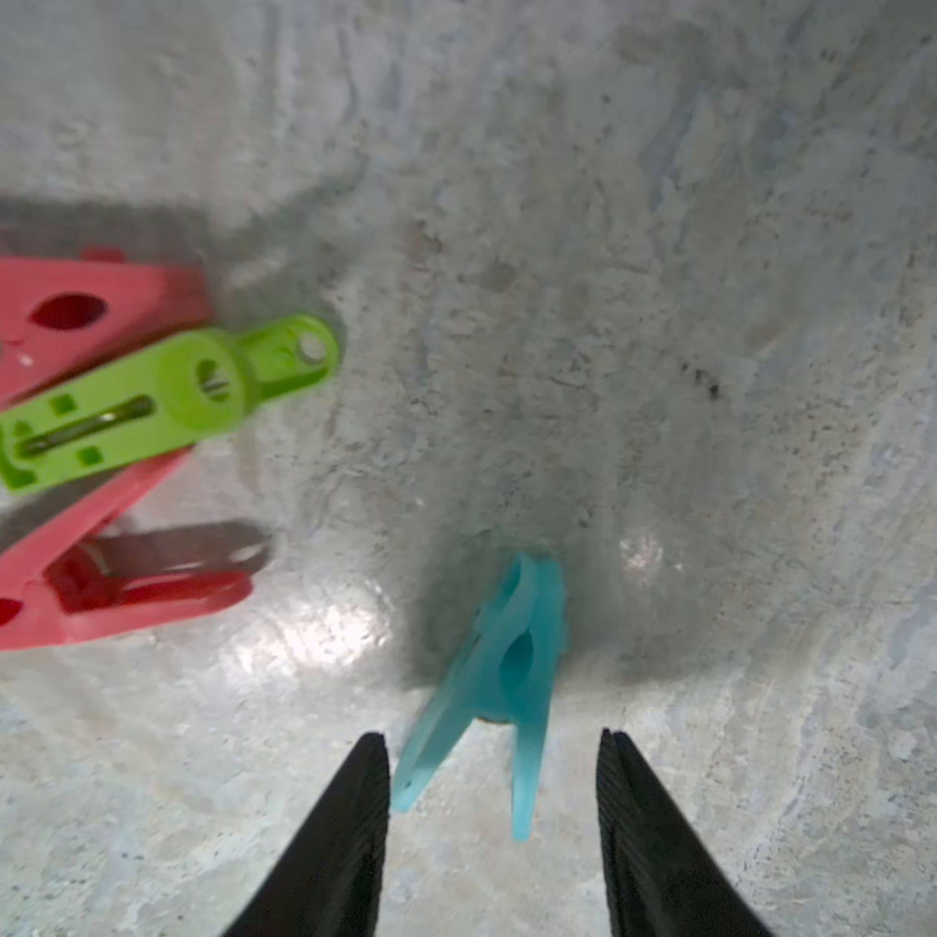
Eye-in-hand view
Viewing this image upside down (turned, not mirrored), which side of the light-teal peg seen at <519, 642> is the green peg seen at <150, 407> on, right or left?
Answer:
Right.
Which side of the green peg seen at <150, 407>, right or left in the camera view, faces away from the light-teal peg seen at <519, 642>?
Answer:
Left.
